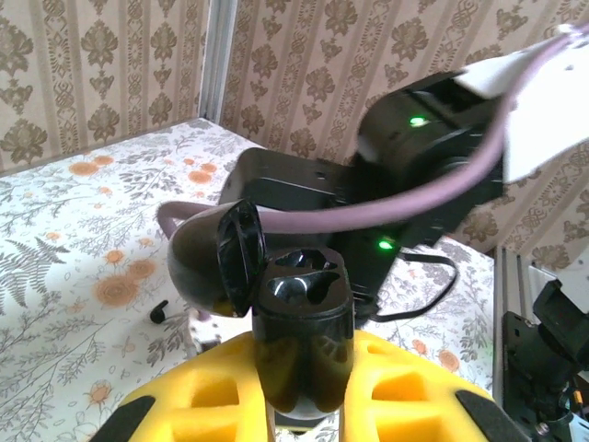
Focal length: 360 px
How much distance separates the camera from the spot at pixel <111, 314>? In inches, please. It's 15in away.
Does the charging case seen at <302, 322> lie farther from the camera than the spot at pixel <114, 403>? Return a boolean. false
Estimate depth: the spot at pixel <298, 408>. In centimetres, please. Approximately 7cm.
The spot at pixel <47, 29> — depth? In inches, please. The depth is 20in.
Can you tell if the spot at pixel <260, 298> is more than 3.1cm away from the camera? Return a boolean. true
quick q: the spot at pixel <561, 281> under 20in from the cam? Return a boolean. true
